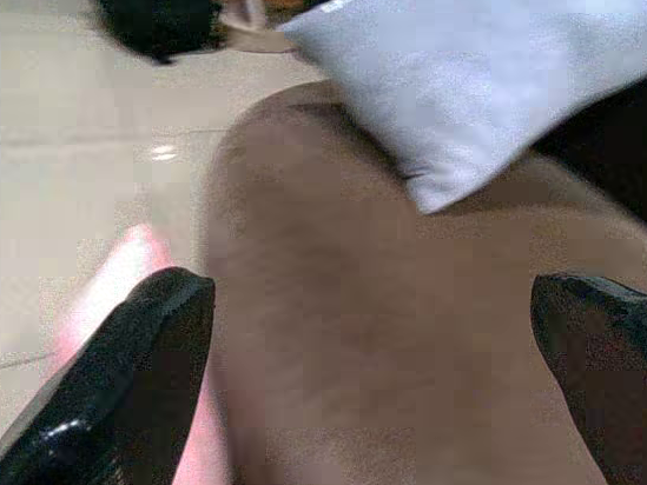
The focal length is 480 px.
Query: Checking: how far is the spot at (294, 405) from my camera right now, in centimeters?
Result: Somewhere near 31.6cm.
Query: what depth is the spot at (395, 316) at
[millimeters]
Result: Around 347mm.
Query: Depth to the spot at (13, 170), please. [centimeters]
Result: Approximately 94.9cm.
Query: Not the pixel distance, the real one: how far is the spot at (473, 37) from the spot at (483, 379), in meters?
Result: About 0.280m apart.
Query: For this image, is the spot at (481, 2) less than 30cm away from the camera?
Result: No
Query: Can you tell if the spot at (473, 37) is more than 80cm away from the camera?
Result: No
